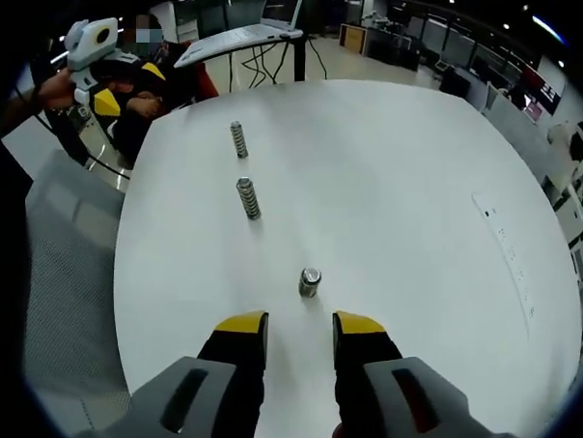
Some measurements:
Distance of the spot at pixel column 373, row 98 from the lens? 41.3 centimetres
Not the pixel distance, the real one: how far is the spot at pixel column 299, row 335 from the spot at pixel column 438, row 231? 21.5 centimetres
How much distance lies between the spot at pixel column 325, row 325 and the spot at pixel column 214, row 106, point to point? 46.7 centimetres
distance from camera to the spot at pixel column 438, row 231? 22.0 centimetres
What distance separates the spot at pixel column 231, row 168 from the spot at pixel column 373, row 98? 38.9 centimetres
